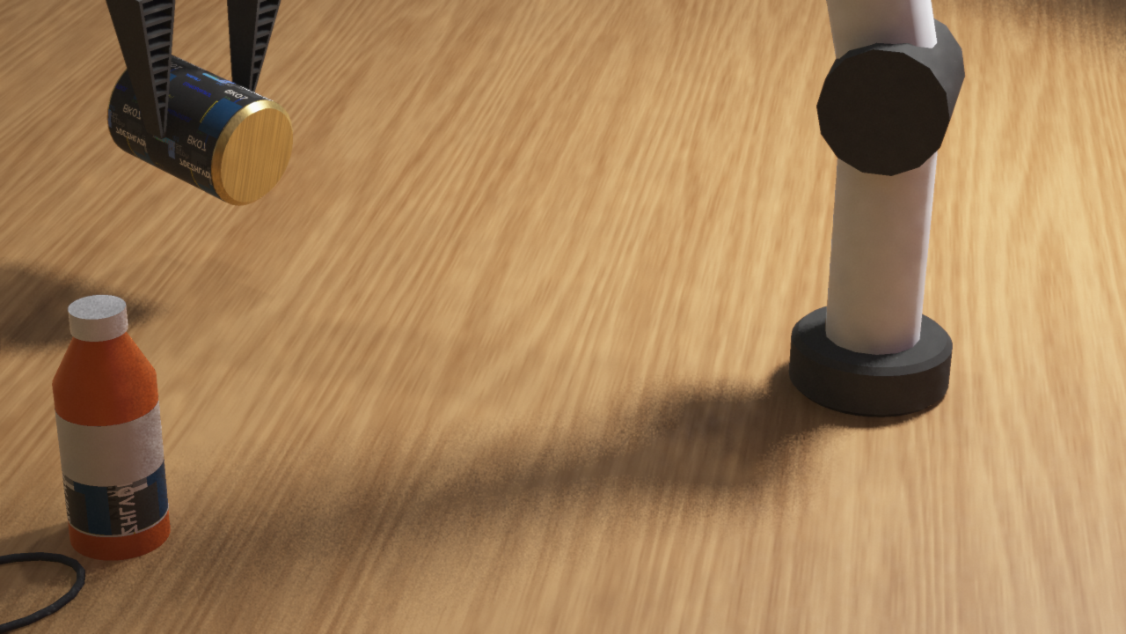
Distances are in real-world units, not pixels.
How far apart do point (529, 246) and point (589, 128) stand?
0.255 m

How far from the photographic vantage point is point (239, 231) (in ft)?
4.943

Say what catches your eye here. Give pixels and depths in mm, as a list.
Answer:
- can [208,134]: 1303 mm

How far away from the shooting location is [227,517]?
1139 millimetres

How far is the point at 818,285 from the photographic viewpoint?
1.427m

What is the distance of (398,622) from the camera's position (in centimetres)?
104.7

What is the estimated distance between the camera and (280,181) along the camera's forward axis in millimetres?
1596

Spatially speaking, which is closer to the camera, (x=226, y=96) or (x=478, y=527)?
(x=478, y=527)

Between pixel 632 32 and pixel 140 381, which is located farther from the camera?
pixel 632 32

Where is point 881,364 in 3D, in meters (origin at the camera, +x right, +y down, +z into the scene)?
(0.197, 0.029, 1.241)

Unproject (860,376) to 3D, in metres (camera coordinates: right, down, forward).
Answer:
(0.184, 0.037, 1.237)

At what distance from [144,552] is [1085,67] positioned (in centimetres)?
110.8

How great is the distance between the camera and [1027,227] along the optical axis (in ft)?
5.002

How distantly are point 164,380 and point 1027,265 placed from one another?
624 mm

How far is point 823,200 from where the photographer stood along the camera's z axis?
1570 mm

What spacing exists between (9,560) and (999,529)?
550 millimetres

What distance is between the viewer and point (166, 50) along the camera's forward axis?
1286 mm

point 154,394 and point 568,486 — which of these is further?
point 568,486
